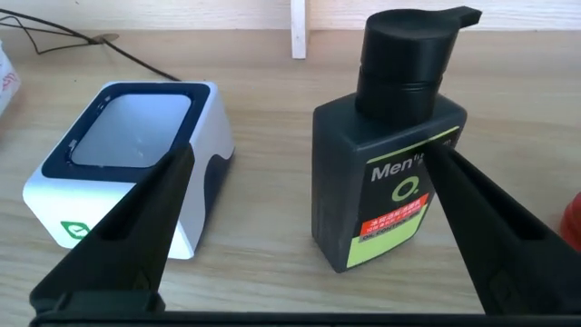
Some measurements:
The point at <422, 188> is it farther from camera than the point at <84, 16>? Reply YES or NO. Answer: NO
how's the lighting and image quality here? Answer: bright and fairly clear, a little soft
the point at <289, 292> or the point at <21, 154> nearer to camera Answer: The point at <289, 292>, by the look of it.
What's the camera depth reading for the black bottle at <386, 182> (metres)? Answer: The depth is 0.129 meters.
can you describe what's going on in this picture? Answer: a black gripper is open over a light wooden surface, with a dark pump bottle on the right and a white device with a dark blue rim on the left. a thin black cable runs across the back left, and bits of a red object and something whitish show at the edges.
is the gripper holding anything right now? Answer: no, its fingers are open and it doesn't seem to be holding anything.
